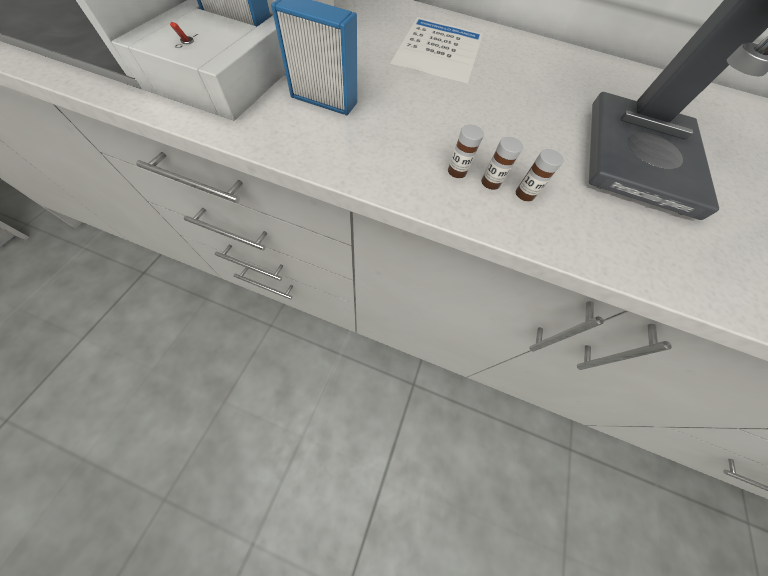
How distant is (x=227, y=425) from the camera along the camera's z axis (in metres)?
1.01

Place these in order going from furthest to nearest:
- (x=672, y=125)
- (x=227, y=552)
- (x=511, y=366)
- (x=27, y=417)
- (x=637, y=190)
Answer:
(x=27, y=417) → (x=227, y=552) → (x=511, y=366) → (x=672, y=125) → (x=637, y=190)

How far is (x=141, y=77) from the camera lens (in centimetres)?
39.4

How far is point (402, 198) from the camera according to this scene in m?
0.36

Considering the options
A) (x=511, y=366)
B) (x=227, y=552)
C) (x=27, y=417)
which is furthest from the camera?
(x=27, y=417)

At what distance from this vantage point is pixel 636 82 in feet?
1.80

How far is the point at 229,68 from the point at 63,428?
1.37m

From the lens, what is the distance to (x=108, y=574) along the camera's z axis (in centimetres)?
82.0

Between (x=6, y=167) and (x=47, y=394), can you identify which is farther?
(x=47, y=394)

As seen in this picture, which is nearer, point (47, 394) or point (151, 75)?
point (151, 75)

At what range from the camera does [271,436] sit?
1.01 metres

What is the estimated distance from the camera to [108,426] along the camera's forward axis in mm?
983

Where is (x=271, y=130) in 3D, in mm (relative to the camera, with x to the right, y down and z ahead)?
(-165, -230, 398)

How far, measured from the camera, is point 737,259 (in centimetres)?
36.0

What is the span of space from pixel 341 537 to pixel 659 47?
153.4cm

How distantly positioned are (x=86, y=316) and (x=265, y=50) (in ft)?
4.56

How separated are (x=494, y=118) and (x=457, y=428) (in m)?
1.04

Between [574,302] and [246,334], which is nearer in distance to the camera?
[574,302]

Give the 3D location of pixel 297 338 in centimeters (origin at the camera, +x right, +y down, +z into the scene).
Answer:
(-37.4, 21.8, 117.6)

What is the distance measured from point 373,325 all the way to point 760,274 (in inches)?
30.22

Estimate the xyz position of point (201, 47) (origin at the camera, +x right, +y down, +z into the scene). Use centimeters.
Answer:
(-24.9, -32.8, 37.2)

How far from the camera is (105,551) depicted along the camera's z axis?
0.84 metres

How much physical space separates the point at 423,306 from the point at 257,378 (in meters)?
0.82
